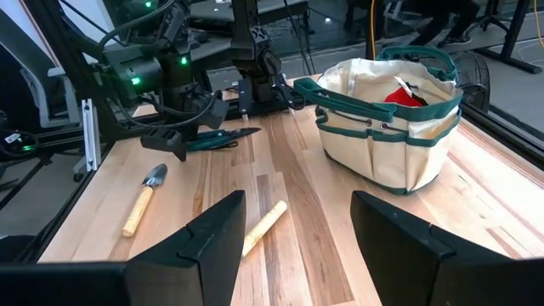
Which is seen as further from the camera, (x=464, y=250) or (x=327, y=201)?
(x=327, y=201)

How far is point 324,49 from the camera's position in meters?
3.556

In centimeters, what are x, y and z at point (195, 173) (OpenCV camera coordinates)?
(-14.7, 3.8, 49.7)

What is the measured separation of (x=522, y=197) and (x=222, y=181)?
430 mm

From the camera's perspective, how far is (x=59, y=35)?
498 millimetres

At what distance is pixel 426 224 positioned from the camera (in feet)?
0.248

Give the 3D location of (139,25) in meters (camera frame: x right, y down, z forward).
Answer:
(-0.197, -0.182, 0.393)

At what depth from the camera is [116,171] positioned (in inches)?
21.19

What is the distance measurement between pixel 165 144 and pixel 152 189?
0.094 metres

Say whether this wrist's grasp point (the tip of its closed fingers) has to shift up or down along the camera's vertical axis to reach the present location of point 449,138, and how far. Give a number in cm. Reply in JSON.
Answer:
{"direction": "up", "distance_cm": 3.7}

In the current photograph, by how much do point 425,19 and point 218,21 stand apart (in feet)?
7.989

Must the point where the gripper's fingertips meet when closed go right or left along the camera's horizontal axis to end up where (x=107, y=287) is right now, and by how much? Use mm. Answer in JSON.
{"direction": "left", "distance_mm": 33}

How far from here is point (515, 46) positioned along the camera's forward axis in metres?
2.828

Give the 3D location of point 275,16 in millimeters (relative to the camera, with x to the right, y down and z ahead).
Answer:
(-6, -531, 1070)

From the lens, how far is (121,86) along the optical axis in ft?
1.198

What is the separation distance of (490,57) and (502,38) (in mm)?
533

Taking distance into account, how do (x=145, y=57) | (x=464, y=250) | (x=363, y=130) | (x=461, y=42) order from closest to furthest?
(x=464, y=250)
(x=363, y=130)
(x=145, y=57)
(x=461, y=42)

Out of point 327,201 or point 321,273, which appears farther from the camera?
point 327,201

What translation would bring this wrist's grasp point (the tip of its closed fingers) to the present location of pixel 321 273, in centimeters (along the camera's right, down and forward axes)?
(4.0, 11.9, 20.5)

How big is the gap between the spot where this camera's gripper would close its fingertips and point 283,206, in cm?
28.1

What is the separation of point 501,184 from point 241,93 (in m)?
0.540

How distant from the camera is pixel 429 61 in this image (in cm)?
41.9

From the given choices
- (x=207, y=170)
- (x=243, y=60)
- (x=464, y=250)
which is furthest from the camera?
(x=243, y=60)

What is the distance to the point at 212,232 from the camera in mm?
70

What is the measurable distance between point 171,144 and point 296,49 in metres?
3.462

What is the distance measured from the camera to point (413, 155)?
33.6 centimetres

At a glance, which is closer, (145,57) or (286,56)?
(145,57)
